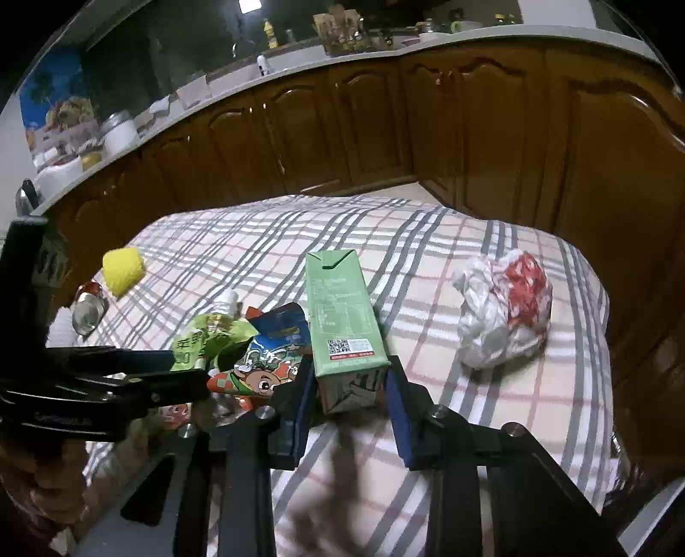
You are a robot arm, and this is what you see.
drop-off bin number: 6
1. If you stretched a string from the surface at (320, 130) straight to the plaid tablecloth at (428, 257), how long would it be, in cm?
about 121.5 centimeters
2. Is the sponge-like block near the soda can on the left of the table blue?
No, the sponge-like block near the can is yellow.
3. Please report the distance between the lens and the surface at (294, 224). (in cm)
about 29.4 centimeters
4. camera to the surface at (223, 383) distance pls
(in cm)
about 11.5 centimeters
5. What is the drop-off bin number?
Bin 6
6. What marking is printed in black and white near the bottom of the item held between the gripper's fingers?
It has a QR code printed near the bottom.
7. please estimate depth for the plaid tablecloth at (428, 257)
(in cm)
about 20.7 centimeters
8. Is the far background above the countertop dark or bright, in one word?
Dark
